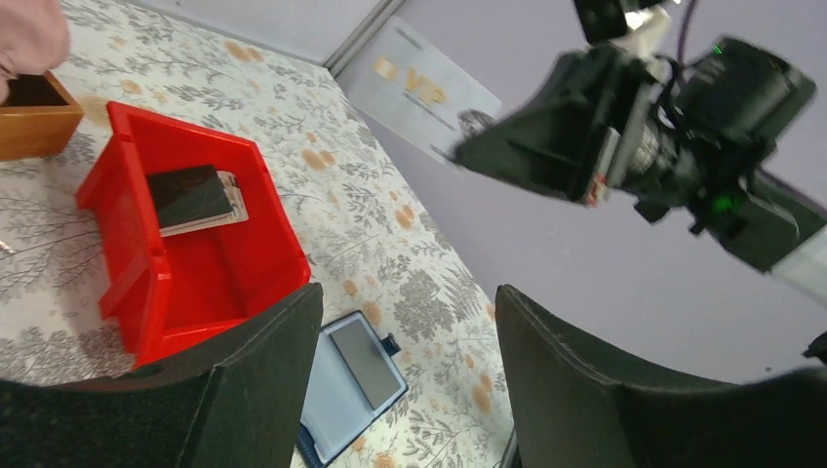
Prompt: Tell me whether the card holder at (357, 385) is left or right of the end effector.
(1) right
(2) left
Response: 2

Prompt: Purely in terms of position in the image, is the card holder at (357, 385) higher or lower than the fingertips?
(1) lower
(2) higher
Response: 1

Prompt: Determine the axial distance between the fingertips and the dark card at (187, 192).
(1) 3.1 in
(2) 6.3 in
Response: 2

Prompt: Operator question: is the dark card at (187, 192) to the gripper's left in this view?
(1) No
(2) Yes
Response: 2

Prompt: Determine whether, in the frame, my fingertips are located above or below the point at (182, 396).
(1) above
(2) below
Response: 1

